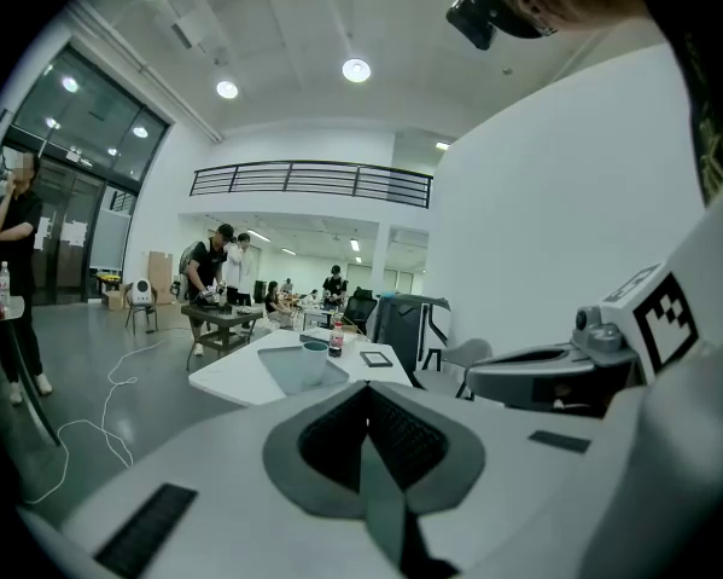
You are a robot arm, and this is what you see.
The front-to-back separation from the surface at <435, 316> back to the surface at <347, 267> is 5.3 m.
The surface at <270, 200> lies at a distance from the surface at <531, 245> of about 4.3 m.
Measured from the camera, the surface at <531, 245> is 0.9 m away.
Depth-wise, of the surface at <260, 377> and the surface at <270, 200>, the nearer is the surface at <260, 377>.
The range from the camera to the surface at <256, 223> is 4.4 m.
The distance from the camera to the surface at <378, 175> is 3.4 m.
